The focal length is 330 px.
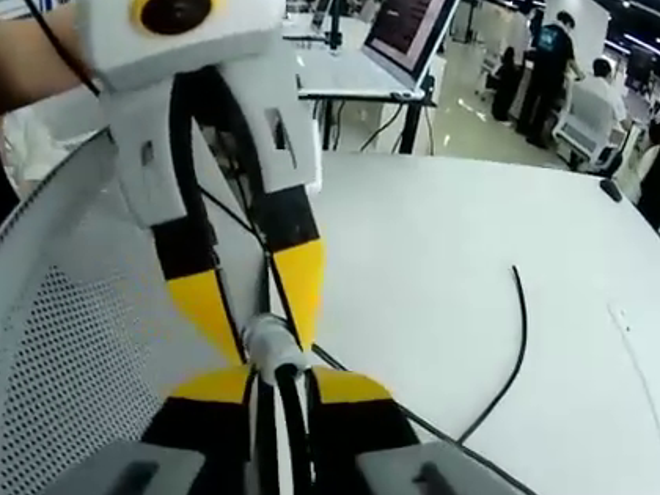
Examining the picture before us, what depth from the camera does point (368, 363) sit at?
0.337 m

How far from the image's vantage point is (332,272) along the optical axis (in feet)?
1.390

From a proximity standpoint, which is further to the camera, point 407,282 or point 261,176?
point 407,282

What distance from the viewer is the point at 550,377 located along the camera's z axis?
0.333 meters

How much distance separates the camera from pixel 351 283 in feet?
1.356

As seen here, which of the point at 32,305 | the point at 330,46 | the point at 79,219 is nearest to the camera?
the point at 32,305

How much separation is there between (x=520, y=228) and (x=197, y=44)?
0.617 meters

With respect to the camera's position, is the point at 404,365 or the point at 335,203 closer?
the point at 404,365

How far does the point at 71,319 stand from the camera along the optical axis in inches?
5.52

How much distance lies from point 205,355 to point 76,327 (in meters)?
0.131

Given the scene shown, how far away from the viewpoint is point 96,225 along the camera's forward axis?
17.5cm

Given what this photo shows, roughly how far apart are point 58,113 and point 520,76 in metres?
4.007

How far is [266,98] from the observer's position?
0.412ft

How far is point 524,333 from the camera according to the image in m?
0.382

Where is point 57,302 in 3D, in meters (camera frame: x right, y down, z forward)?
(-0.144, 0.033, 0.133)

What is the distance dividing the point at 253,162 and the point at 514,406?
1.226ft

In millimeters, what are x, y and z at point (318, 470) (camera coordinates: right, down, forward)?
(-1, 53, 66)
